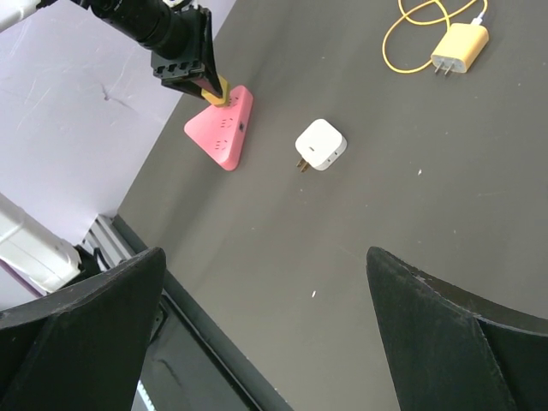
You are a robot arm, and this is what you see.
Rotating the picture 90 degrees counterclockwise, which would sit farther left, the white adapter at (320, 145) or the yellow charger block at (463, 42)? The yellow charger block.
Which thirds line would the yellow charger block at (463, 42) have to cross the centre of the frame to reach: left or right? Left.
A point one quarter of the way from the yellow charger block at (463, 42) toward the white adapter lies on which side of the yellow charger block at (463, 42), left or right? Left.
